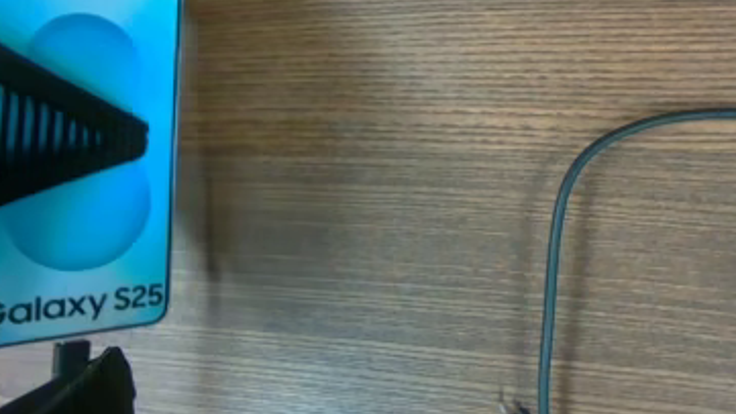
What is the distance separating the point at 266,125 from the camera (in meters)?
0.281

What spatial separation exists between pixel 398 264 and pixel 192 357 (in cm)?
10.5

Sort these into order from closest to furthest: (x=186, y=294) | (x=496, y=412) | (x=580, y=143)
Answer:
(x=580, y=143) < (x=496, y=412) < (x=186, y=294)

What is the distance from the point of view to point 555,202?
246 millimetres

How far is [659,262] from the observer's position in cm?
23.6

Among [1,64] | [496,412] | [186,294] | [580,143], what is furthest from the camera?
[186,294]

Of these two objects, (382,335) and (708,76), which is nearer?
(708,76)

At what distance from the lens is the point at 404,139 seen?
10.33 inches

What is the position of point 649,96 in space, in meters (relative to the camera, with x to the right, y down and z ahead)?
(0.103, -0.040, 0.229)

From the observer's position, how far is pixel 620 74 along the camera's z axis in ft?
0.759

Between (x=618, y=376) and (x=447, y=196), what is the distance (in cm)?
9.4

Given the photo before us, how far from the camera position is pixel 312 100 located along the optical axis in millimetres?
273

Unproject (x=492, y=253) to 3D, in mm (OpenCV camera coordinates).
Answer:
(49, 18, 257)

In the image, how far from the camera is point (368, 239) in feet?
0.895

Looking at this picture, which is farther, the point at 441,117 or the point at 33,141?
the point at 441,117

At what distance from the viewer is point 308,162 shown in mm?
277

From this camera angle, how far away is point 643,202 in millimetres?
235

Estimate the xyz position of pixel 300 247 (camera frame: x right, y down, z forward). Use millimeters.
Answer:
(-27, 16, 283)

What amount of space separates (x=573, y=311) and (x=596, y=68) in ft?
0.303

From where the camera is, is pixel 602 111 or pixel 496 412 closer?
pixel 602 111

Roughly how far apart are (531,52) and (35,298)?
0.655ft

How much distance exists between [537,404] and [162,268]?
158 mm

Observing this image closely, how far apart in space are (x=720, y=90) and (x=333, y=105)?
148 mm
